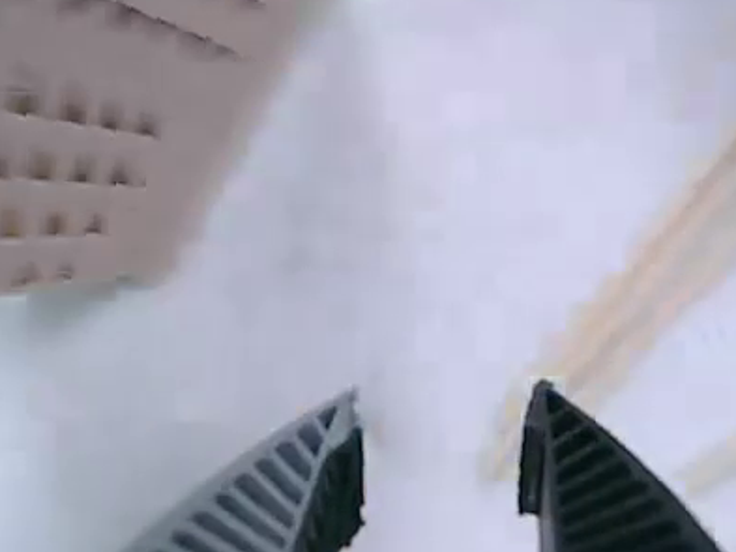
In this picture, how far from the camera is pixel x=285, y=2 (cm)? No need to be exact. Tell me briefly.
It's 26 centimeters away.
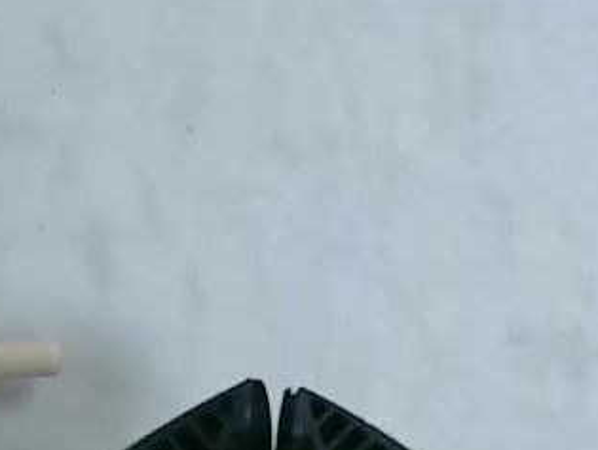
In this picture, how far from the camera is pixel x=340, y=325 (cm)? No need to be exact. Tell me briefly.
It's 18 centimeters away.
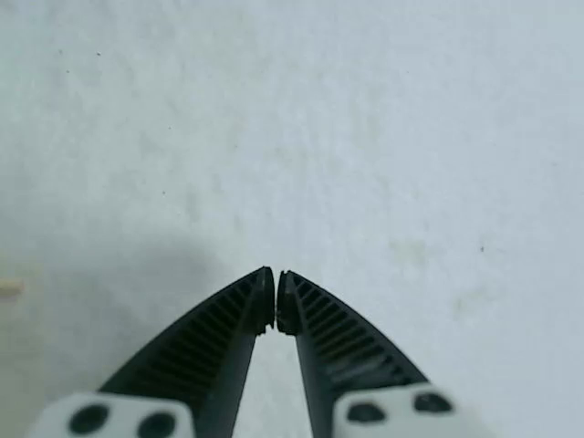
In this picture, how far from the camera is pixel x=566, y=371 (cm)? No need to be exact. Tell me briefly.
It's 24 centimeters away.
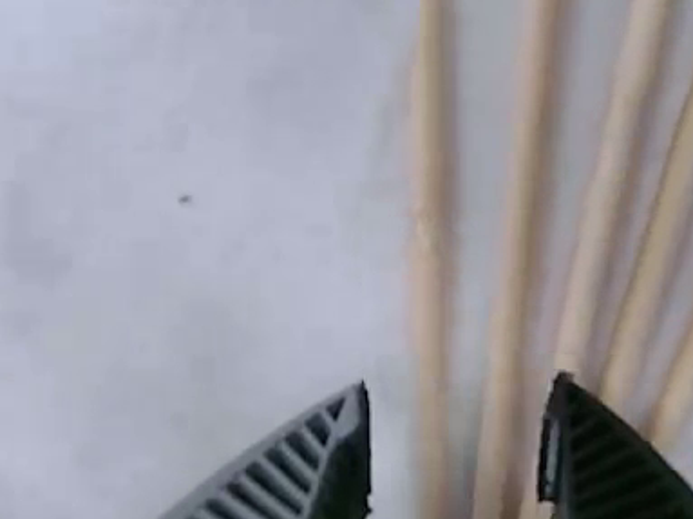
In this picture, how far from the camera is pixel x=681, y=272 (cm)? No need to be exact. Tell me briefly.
It's 13 centimeters away.
